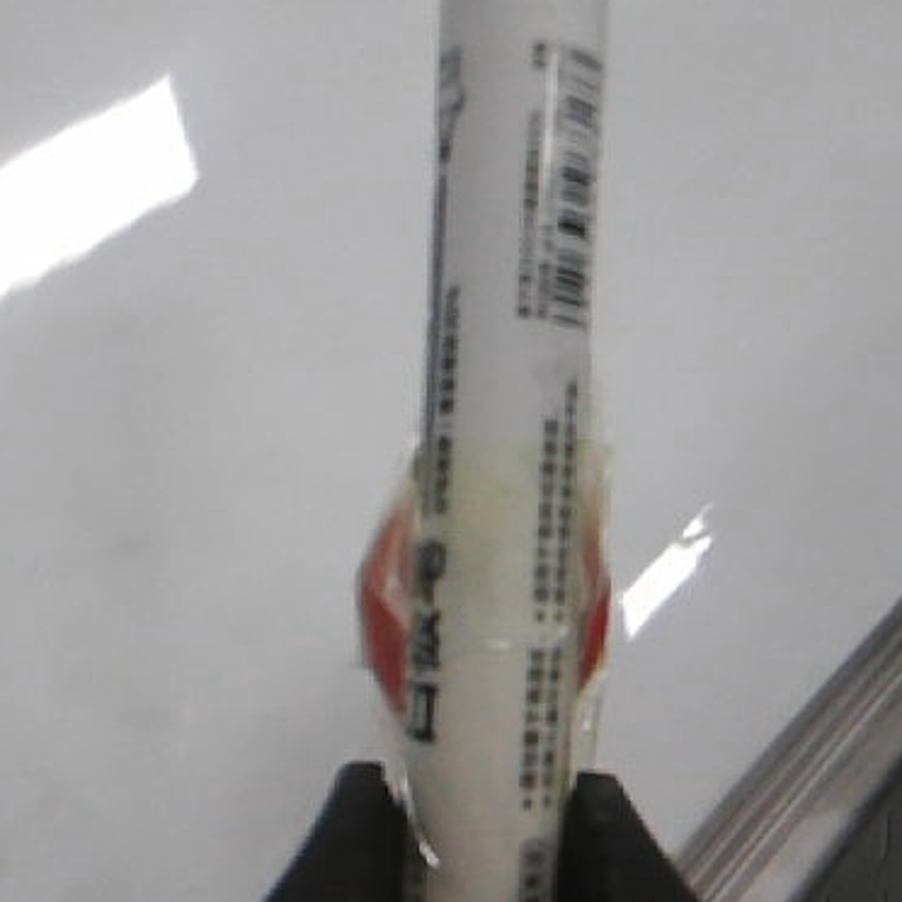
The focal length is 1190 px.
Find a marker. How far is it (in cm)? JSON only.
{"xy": [498, 592], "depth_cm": 10.3}
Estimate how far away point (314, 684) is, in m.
0.178
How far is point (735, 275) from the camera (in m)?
0.238
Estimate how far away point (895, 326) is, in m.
0.252
